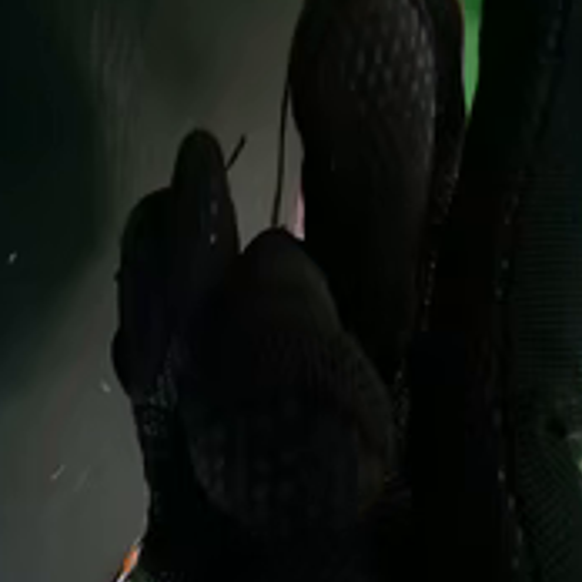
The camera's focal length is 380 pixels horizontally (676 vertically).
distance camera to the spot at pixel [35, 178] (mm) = 100
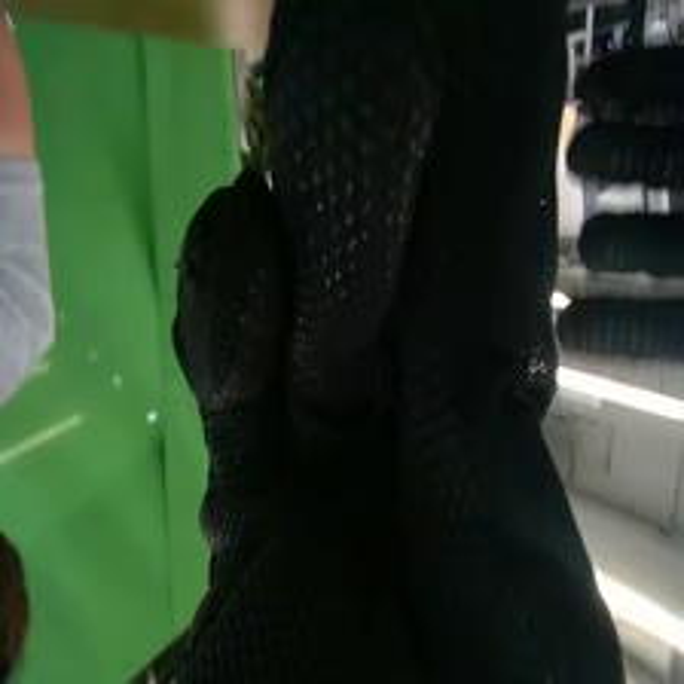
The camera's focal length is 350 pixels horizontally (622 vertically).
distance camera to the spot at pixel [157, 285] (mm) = 957
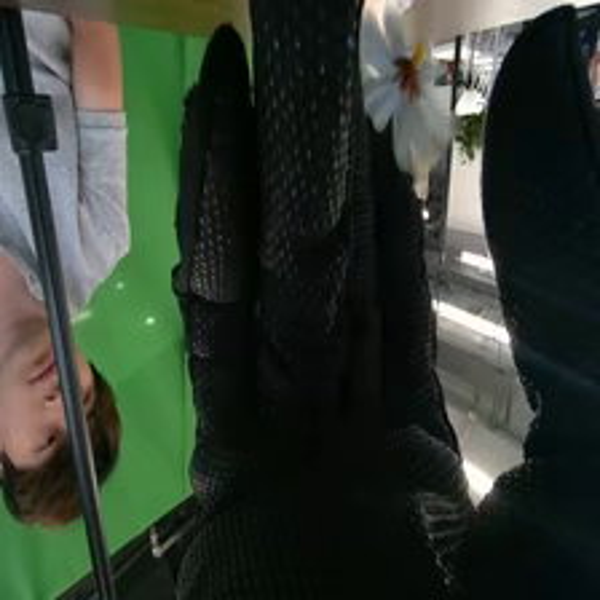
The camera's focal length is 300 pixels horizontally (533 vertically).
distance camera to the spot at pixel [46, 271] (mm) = 353
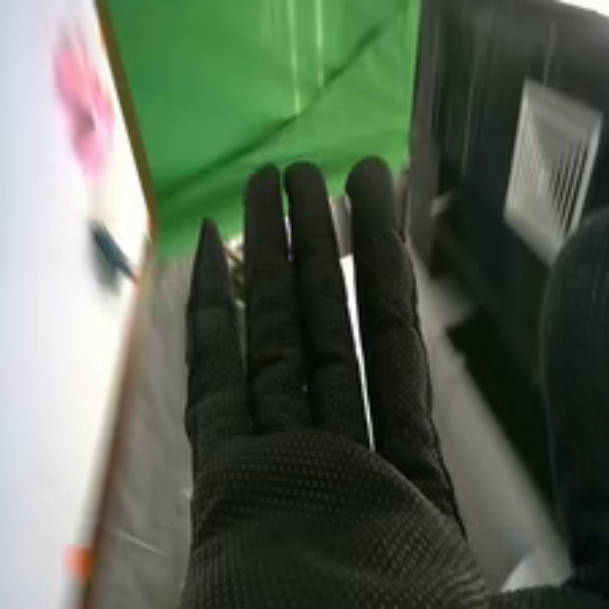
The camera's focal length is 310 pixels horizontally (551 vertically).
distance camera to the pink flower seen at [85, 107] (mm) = 271
